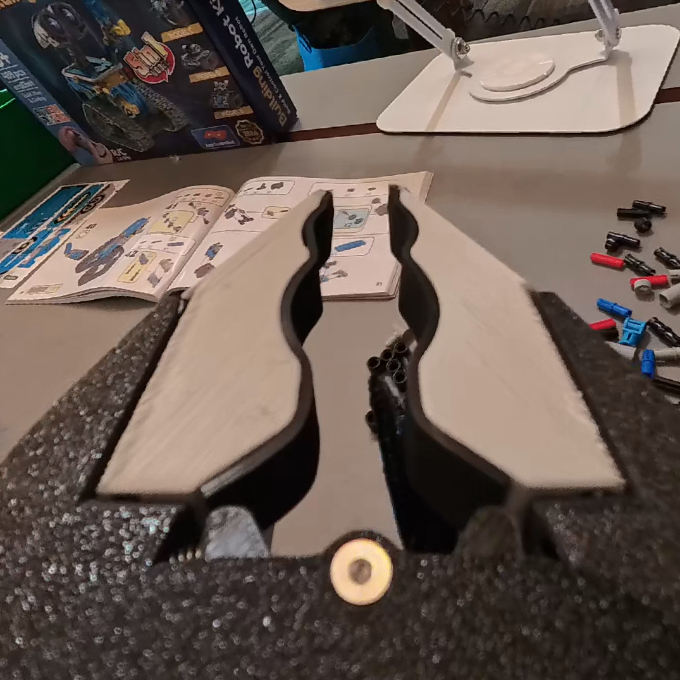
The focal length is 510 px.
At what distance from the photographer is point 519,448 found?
7.0 centimetres

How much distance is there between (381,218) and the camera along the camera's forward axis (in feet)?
1.14

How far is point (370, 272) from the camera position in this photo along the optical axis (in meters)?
0.31

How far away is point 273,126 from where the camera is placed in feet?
1.58

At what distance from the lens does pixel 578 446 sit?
70 millimetres

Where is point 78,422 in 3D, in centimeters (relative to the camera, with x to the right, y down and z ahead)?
(-3.6, 1.0, 7.7)

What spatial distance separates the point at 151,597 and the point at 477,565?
3.2 cm

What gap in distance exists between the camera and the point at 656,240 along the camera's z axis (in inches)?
9.86

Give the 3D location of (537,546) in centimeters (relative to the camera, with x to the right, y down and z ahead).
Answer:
(2.5, 2.4, 6.7)

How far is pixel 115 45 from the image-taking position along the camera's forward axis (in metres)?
0.45

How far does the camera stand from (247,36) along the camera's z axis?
0.43 meters

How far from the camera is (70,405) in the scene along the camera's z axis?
0.260 ft

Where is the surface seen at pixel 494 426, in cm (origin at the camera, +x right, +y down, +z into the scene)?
(2.2, 1.1, 7.3)
